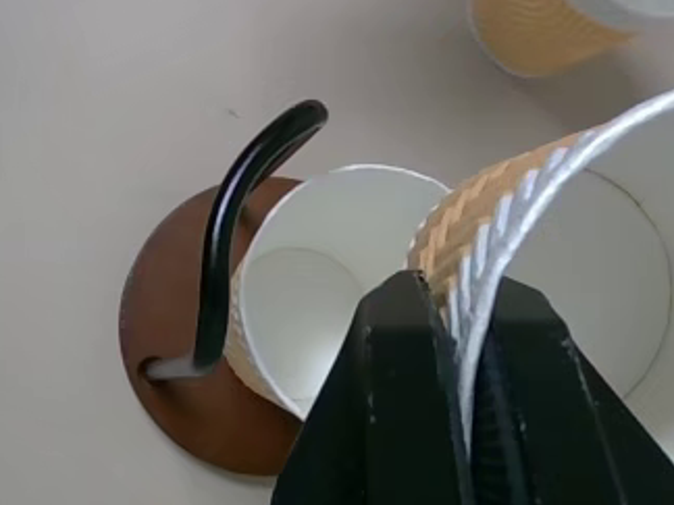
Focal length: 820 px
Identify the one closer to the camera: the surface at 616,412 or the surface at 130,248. the surface at 616,412
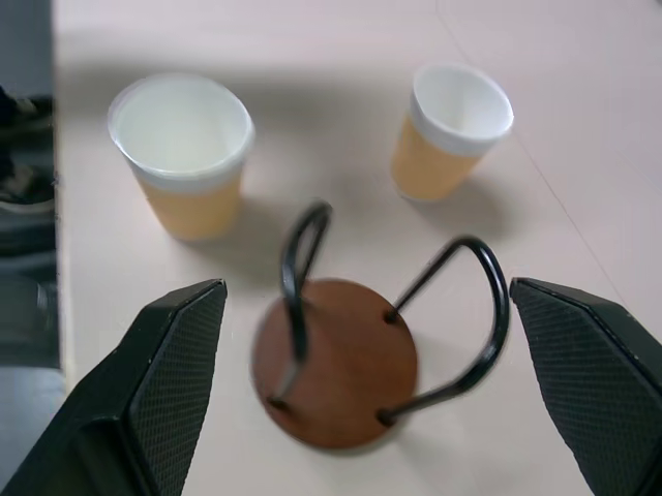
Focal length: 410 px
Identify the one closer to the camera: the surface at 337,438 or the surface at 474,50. the surface at 337,438
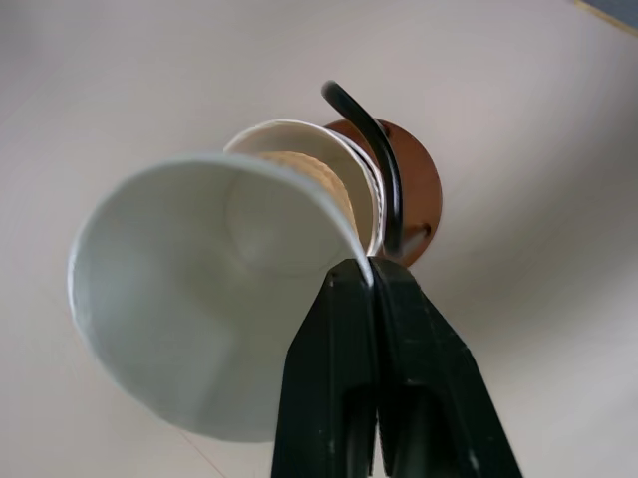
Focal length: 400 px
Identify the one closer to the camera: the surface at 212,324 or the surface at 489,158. the surface at 212,324
